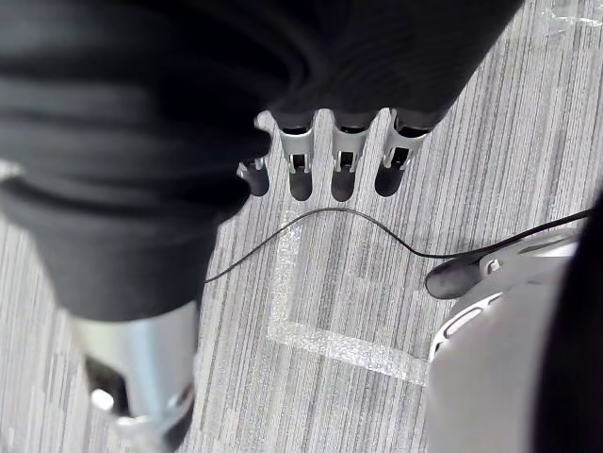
What is the distance between the camera and the spot at x=51, y=319? Use meters. A rough figure will do.
Answer: 0.89 metres.
The spot at x=544, y=394 is how far from the spot at x=142, y=335? Use meters. A rough figure will do.
Answer: 0.13 metres.
Based on this photo, what's the distance between the spot at x=359, y=267 and the spot at x=399, y=382? Use meters. A rough figure will do.
Answer: 0.24 metres.
I'd like the distance from the camera to the spot at x=177, y=415. Use meters. A rough figure will do.
Answer: 0.07 metres.
Which is the far one, the spot at x=142, y=335 or the spot at x=359, y=267?
Answer: The spot at x=359, y=267.
which one closer to camera, the spot at x=544, y=394 or the spot at x=399, y=382?
Answer: The spot at x=544, y=394.
What distance is there between the spot at x=286, y=219 and the spot at x=177, y=415? Use meters. A rough figure will do.
Answer: 0.59 metres.
Is the spot at x=286, y=219 less than 1 metre out from the lens? Answer yes or no.
Answer: Yes.
